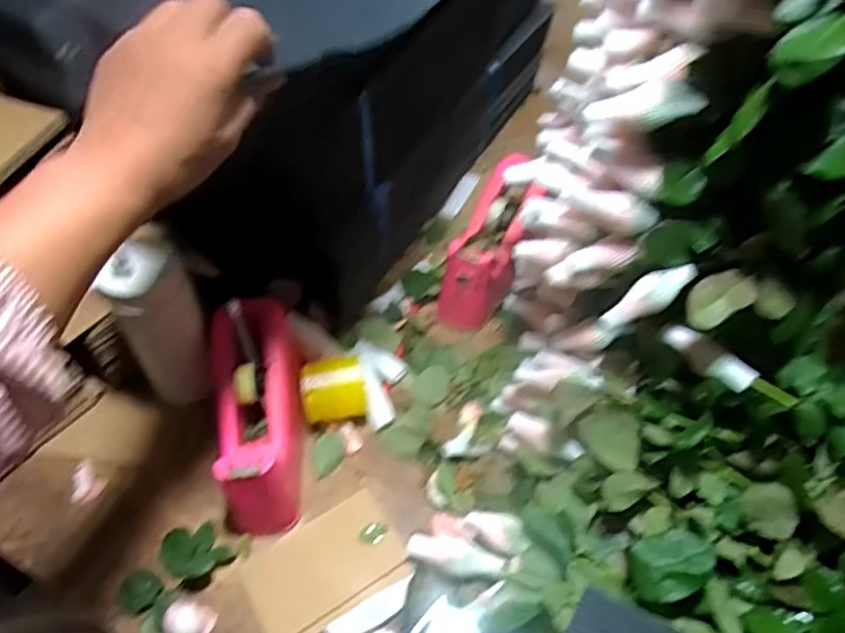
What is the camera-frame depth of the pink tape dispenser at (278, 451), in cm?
59.9
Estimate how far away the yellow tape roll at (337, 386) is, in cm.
64.0
